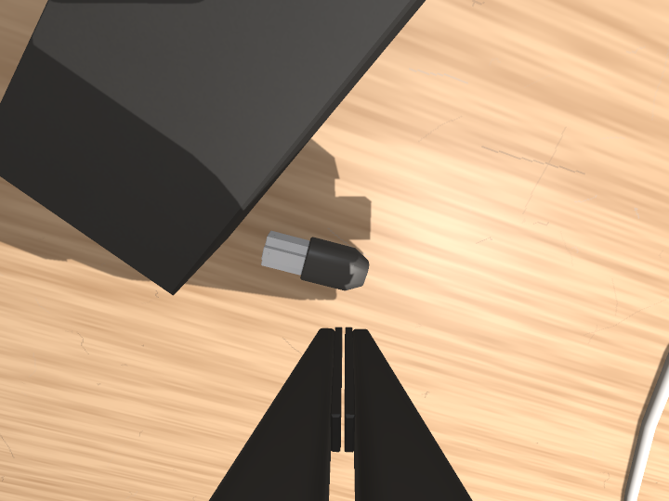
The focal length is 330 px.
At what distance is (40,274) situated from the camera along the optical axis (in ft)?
0.43

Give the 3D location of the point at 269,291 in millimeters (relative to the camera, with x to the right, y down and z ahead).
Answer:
(-27, 17, 134)

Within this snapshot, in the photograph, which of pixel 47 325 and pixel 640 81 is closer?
pixel 640 81

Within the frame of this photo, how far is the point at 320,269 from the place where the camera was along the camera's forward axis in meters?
0.12

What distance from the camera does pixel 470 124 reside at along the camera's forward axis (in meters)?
0.11

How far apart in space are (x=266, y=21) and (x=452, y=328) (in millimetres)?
126

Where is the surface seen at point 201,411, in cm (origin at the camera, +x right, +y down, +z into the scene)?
(-6.5, 7.9, 15.9)

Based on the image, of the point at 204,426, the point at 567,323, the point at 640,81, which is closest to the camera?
the point at 640,81

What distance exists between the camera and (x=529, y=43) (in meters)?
0.10

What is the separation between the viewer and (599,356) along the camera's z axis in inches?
5.65

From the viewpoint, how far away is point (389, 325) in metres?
0.14

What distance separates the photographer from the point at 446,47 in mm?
101

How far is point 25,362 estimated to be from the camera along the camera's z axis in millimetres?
150

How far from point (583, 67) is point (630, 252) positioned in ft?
0.24

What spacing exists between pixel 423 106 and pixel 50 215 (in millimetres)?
142

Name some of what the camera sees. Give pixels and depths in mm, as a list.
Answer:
- plug [316, 261]: 114 mm
- box [177, 113]: 66 mm

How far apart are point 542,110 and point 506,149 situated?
15 mm

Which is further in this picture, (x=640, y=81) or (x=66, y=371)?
(x=66, y=371)
